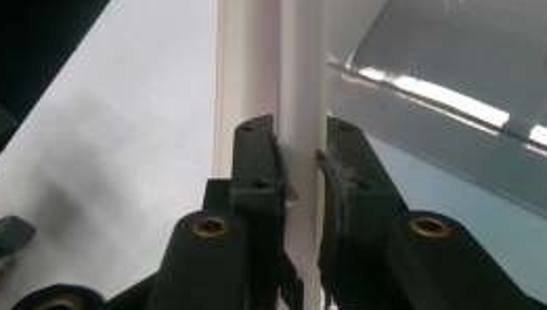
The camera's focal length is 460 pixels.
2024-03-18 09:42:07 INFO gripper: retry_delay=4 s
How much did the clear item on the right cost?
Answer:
I can't tell its price from the photo.
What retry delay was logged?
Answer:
The logged retry delay was 4 s.
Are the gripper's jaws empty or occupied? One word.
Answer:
Occupied
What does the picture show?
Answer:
Black gripper jaws are around a pale, upright strip-like object above a white surface, with a clear, shiny plastic-looking item to the right.
Guess how far the box at <539, 38> is from the lens. [centimetres]
Answer:
26.3cm.
From the camera, how far is the point at <300, 7>, in centimetres?
Answer:
8.5cm.
For point <290, 296> and point <441, 258>, whose distance to the camera is larger?
Answer:
Point <290, 296>.
